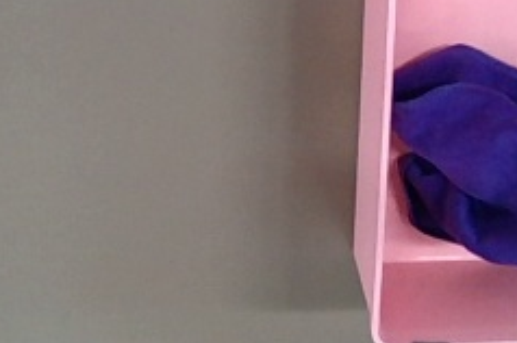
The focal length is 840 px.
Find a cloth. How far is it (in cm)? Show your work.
Location: (485, 166)
Edge pixels: (457, 46), (512, 265)
Size in pixels = √((512 - 457)² + (265 - 46)²) = 226 px
Physical size ≈ 14.8 cm
Distance = focal length × physical size / size in pixels = 840 × 14.8 / 226 = 55.0 cm
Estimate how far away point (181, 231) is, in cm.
60.1
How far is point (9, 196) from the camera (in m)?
0.59
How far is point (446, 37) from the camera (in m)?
0.58
